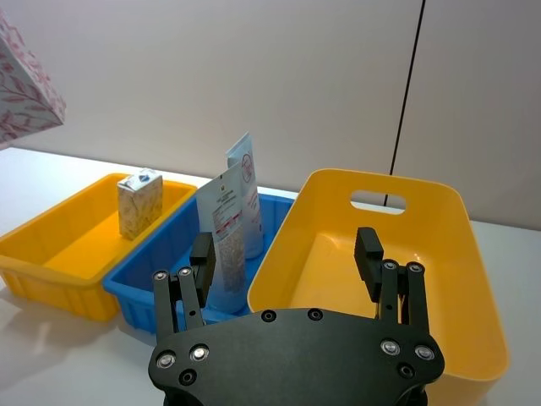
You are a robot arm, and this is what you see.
estimated depth of point (89, 348) - 37.4 centimeters
point (401, 117) camera range - 55.5 centimeters
point (179, 289) vs point (307, 233) nearer - point (179, 289)
point (388, 164) rearward offset from point (303, 199) - 15.1 centimeters
lens-to-point (352, 62) distance - 53.2 centimeters
point (307, 233)–point (401, 117) distance - 25.9 centimeters
